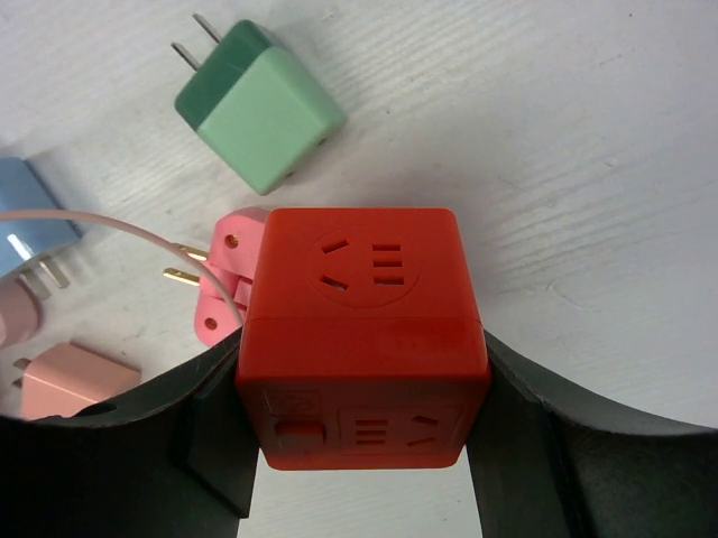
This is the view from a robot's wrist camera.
Of the two, the green adapter located at (264, 107) and the pink plug located at (228, 263), the farther is the pink plug.
Of the two, the desk located at (583, 168) and the red socket cube located at (359, 291), the farther is the desk.
Of the two, the surface at (331, 455) and the surface at (2, 186), the farther is the surface at (2, 186).
Of the two, the surface at (7, 174) and the surface at (226, 94), the farther is the surface at (7, 174).
Of the two, the surface at (660, 222) and the surface at (311, 321), the farther is the surface at (660, 222).
From the lens, the surface at (194, 179) is about 7 in away.
